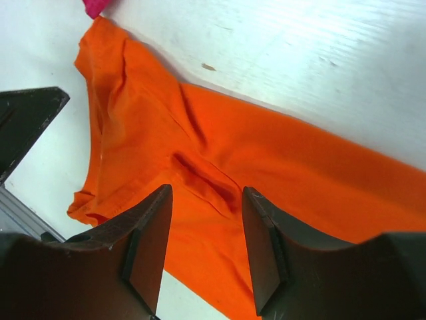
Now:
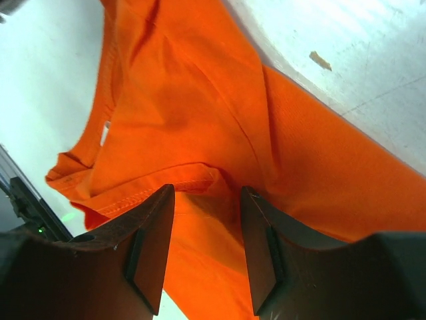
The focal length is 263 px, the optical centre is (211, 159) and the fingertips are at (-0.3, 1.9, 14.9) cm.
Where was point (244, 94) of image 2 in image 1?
[173, 99]
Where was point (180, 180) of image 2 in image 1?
[156, 173]
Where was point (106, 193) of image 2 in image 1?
[108, 199]
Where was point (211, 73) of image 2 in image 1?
[152, 93]
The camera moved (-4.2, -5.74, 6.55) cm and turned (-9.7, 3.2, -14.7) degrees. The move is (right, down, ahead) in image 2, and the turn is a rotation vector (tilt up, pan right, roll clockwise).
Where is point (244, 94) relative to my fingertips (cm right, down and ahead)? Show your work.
Match in image 1: (173, 99)
Lens distortion: small
Corrected for the turn = (173, 99) rotated by (9.7, -3.2, 14.7) degrees = (179, 39)
Disparity in x = 179 − 244 = -65 px
Pixels from centre = 179 − 211 = -32 px
Depth = (focal length × move right − pixels from centre × move ahead) / disparity = (263 × (-4.2) − (-32) × 6.55) / (-65) = (-1104.6 − (-209.6)) / (-65) = -895 / (-65) = 13.8 cm
Right of the camera = (x − centre x) × depth / focal length = (244 − 211) × 13.8 / 263 = 1.7 cm
Down from the camera = (y − centre y) × depth / focal length = (94 − 159) × 13.8 / 263 = -3.4 cm
From the fingertips = (right, down, depth) − fingertips = (1.7, -3.4, 13.8) − (-0.3, 1.9, 14.9) = (2.0, -5.3, -1.1) cm
Would closing now pinch that exact spot? no
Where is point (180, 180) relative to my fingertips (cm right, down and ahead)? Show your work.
Match in image 1: (156, 173)
Lens distortion: small
Corrected for the turn = (156, 173) rotated by (9.7, -3.2, 14.7) degrees = (144, 112)
Disparity in y = 112 − 180 = -68 px
Pixels from centre = 112 − 159 = -47 px
Depth = (focal length × move down − pixels from centre × move ahead) / disparity = (263 × (-5.74) − (-47) × 6.55) / (-68) = (-1509.62 − (-307.85)) / (-68) = -1201.77 / (-68) = 17.7 cm
Right of the camera = (x − centre x) × depth / focal length = (180 − 211) × 17.7 / 263 = -2.1 cm
Down from the camera = (y − centre y) × depth / focal length = (180 − 159) × 17.7 / 263 = 1.4 cm
From the fingertips = (right, down, depth) − fingertips = (-2.1, 1.4, 17.7) − (-0.3, 1.9, 14.9) = (-1.8, -0.5, 2.8) cm
Would closing now pinch that exact spot? no
